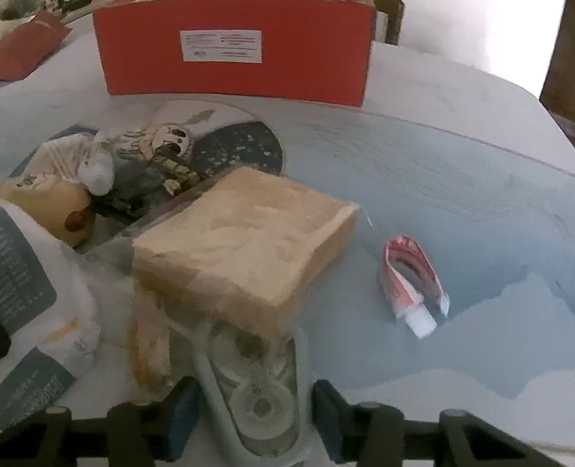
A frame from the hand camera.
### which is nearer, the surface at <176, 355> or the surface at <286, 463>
Should be the surface at <286, 463>.

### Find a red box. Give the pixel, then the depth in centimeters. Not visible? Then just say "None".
<234, 50>, 35.4 cm

